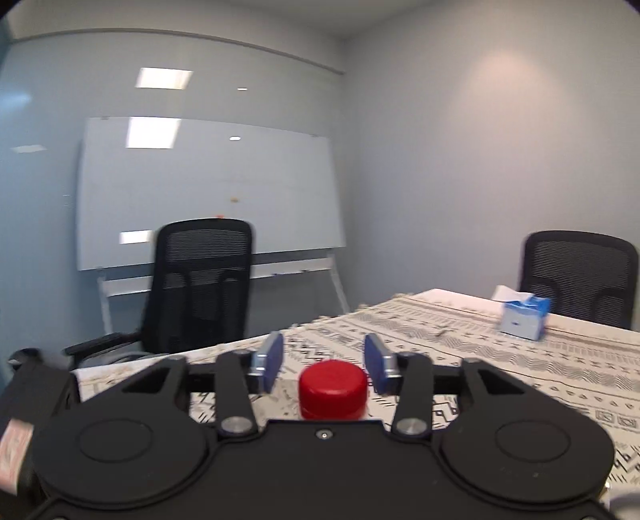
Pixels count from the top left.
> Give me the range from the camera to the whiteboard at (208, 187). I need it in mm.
Approximately 1668 mm.
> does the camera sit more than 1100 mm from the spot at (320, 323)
Nope.
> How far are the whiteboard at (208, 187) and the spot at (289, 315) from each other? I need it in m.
Approximately 1.065 m.
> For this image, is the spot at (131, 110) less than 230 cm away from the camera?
Yep.
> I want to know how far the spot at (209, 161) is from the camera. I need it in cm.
Approximately 167.1 cm.
